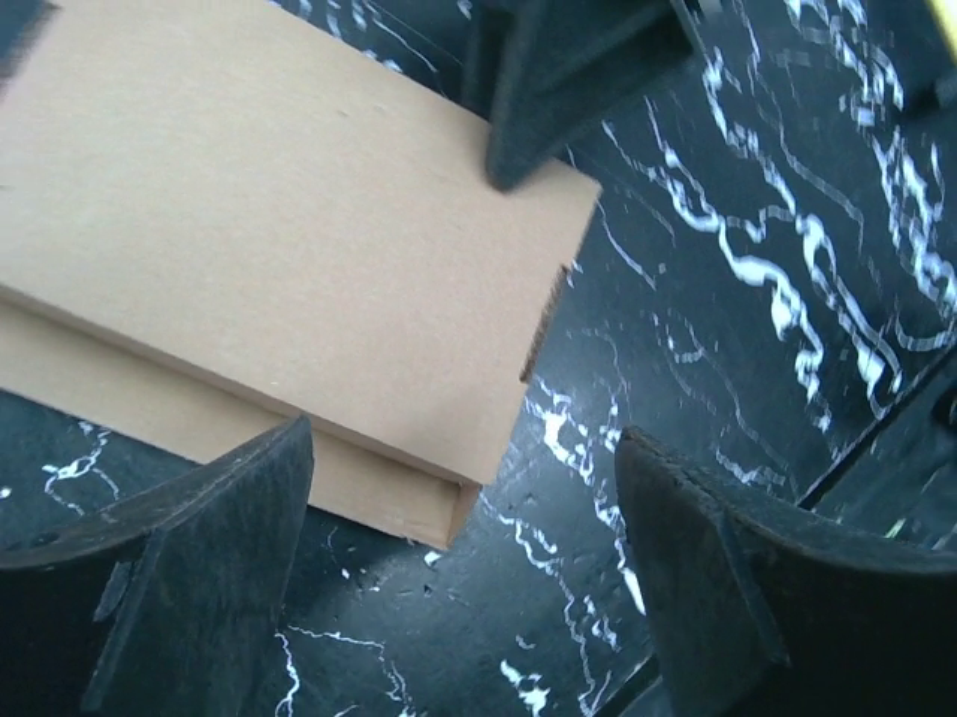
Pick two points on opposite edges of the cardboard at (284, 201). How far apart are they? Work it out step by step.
Actual size ~ 13.1 cm
Edges: (208, 382), (349, 48)
Size in pixels = sqrt((349 - 208)**2 + (382 - 48)**2) = 363 px
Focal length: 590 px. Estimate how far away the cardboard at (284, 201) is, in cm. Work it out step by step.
Distance = focal length * actual size / size in pixels = 590 * 13.1 / 363 = 21.3 cm
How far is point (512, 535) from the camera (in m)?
0.245
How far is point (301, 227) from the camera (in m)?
0.200
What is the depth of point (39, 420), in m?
0.202
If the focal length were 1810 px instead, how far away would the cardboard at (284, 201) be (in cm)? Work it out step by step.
Distance = focal length * actual size / size in pixels = 1810 * 13.1 / 363 = 65.3 cm
